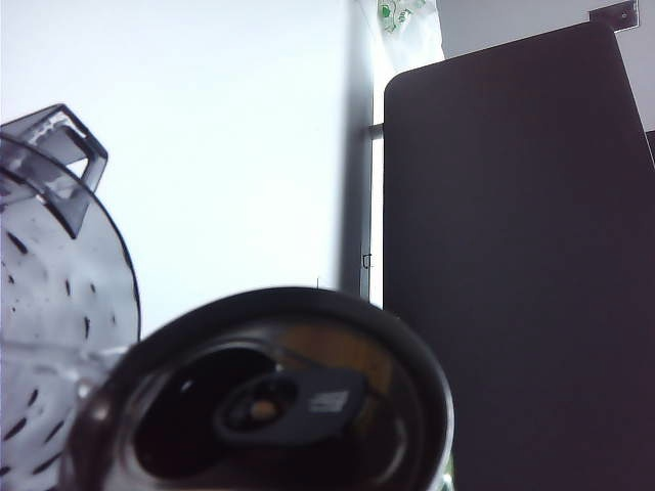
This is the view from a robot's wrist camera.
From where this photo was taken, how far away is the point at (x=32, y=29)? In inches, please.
About 8 in

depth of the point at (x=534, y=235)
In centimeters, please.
About 53 cm

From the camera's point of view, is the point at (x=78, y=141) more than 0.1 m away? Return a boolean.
True

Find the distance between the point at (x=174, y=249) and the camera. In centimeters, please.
About 28 cm

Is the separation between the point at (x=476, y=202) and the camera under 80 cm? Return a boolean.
True

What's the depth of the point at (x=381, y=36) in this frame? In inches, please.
About 34 in

